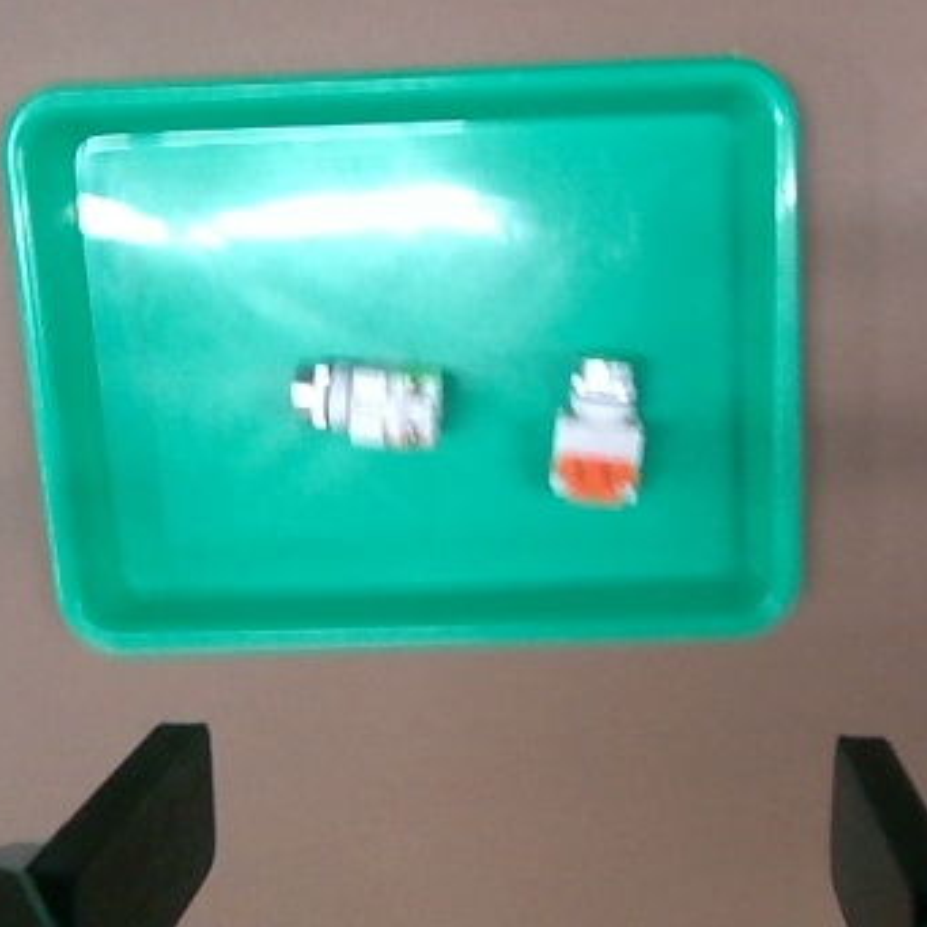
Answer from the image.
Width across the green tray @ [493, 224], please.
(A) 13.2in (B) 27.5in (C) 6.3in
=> A
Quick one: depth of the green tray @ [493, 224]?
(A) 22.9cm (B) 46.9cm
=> B
